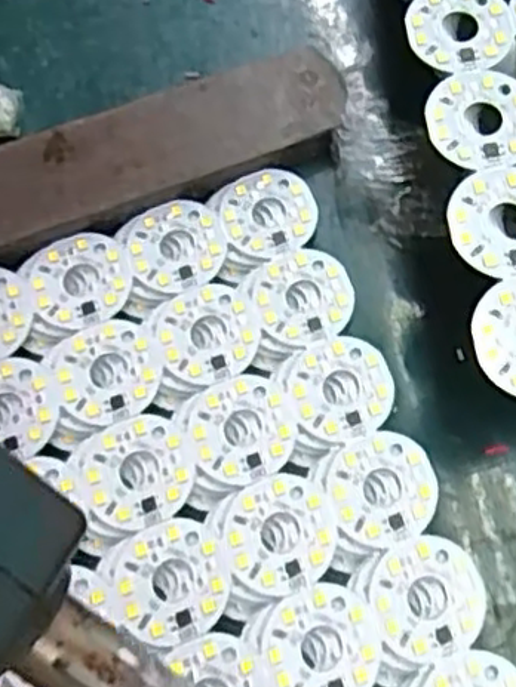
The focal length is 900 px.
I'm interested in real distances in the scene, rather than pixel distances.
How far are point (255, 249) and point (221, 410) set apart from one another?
0.052 metres

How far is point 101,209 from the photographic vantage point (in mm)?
288

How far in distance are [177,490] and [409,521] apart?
6.6 cm

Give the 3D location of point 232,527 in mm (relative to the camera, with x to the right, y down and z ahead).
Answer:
(-6, 49, 265)

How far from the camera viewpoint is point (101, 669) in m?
0.146

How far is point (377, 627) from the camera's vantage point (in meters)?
0.256

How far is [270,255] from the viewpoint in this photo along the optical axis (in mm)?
287

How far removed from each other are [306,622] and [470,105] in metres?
0.146

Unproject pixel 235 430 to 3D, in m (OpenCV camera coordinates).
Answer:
(-0.006, 0.024, 0.274)

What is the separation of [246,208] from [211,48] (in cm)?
7.0

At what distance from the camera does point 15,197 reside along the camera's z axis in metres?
0.286

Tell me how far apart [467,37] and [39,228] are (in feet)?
0.471

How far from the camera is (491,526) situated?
0.877 feet

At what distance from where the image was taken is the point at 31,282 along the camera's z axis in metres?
0.290

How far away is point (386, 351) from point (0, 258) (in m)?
0.123

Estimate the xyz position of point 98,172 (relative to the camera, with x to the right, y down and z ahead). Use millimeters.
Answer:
(-50, -56, 290)

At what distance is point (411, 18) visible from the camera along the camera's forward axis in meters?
0.244

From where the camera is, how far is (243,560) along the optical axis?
26.3 centimetres
